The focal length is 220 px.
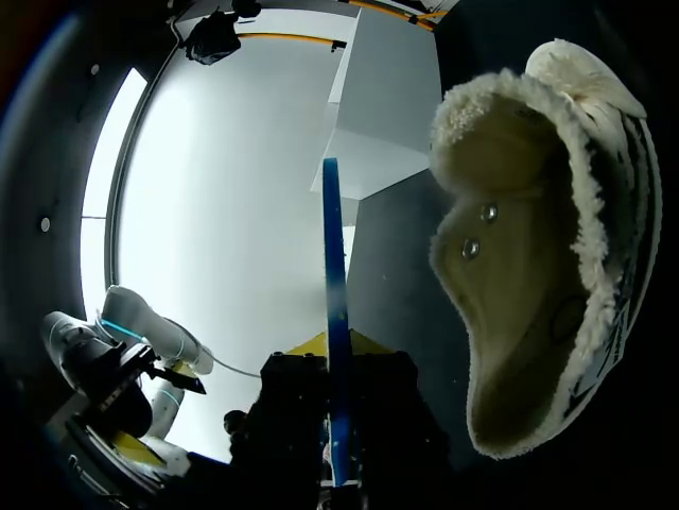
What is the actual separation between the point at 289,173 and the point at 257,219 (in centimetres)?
36.0

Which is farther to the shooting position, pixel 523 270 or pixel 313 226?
pixel 313 226

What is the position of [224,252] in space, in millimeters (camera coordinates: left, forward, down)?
(776, 1350, -3)

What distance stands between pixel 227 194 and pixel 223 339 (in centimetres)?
103.4

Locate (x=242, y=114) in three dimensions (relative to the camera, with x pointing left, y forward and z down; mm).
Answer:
(691, 1241, -972)

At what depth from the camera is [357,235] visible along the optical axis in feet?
1.974

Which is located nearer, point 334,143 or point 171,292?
point 334,143

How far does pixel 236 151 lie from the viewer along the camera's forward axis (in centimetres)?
127.6

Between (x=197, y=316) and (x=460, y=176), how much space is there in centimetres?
175.1

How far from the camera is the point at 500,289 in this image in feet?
0.276

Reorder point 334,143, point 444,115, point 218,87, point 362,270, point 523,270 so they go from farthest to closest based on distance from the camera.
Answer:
point 218,87 → point 362,270 → point 334,143 → point 523,270 → point 444,115

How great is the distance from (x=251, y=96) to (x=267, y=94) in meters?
0.119

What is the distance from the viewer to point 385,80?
0.219 metres

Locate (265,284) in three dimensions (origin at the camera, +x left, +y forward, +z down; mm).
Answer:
(502, 1430, 209)

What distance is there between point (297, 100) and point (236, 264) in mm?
1213

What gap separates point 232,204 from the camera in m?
1.322

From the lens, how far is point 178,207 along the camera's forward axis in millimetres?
1242

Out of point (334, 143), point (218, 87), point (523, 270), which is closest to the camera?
point (523, 270)

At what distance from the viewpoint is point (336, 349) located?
82mm

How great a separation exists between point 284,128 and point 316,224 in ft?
2.321

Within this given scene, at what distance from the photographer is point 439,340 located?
8.36 inches

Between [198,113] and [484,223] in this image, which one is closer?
[484,223]

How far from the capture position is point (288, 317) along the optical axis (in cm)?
148.3
